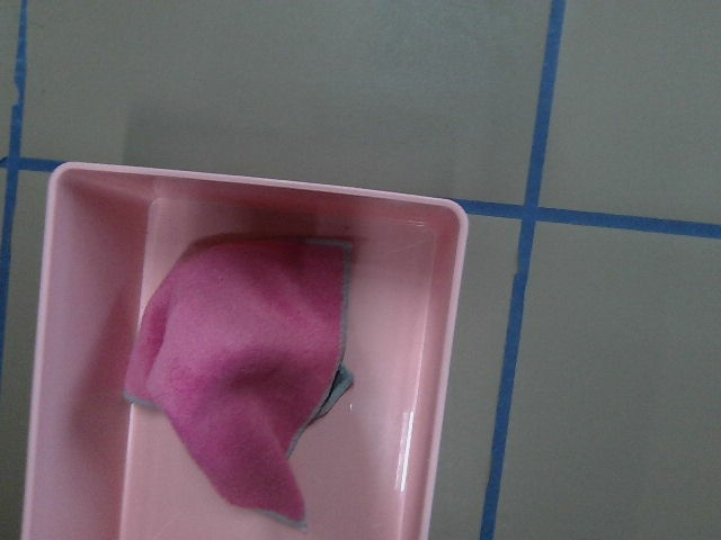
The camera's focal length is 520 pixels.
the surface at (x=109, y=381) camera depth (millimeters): 379
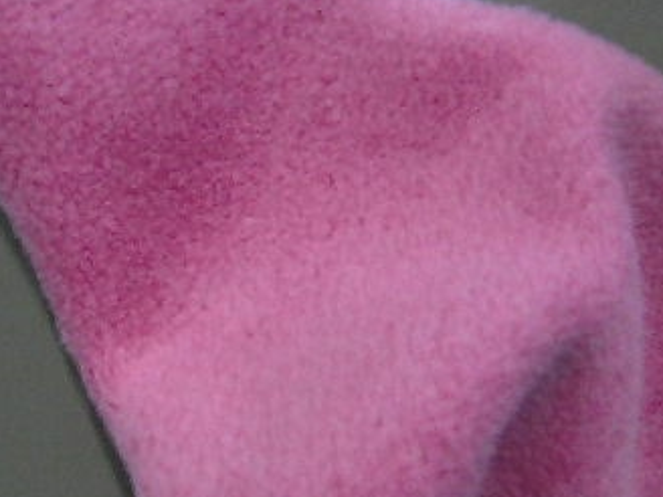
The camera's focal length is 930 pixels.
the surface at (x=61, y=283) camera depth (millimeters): 163
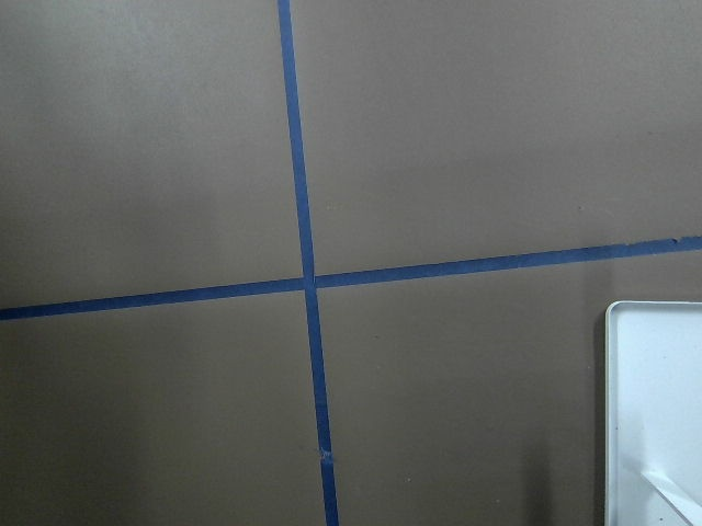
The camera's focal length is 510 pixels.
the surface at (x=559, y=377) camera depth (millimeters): 368
